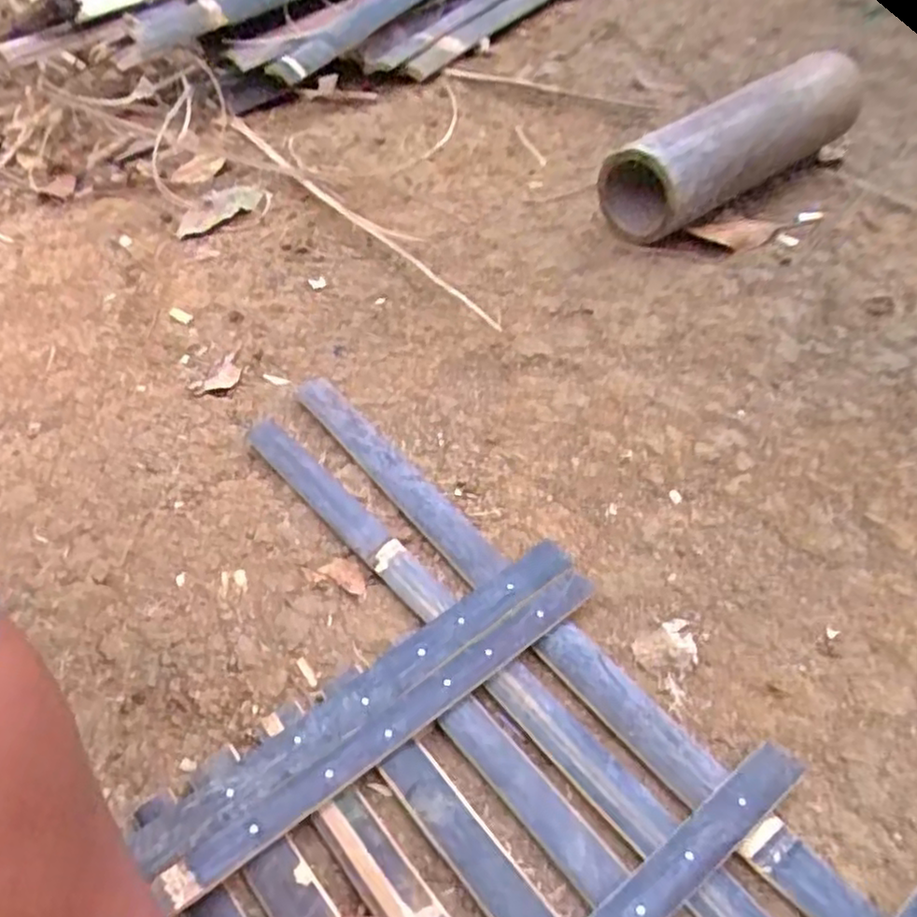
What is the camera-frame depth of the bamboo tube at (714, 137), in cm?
74.4
